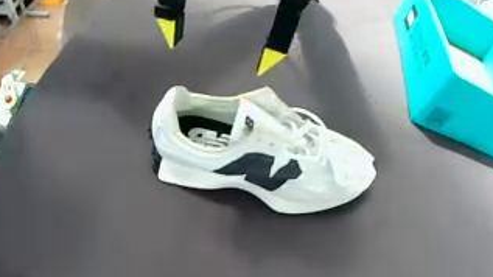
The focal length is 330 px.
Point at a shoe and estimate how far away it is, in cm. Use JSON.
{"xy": [251, 143], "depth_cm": 34.2}
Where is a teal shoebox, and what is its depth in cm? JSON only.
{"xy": [472, 92], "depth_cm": 42.7}
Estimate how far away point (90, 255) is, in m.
0.357
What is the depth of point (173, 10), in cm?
25.8
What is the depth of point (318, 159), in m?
0.374
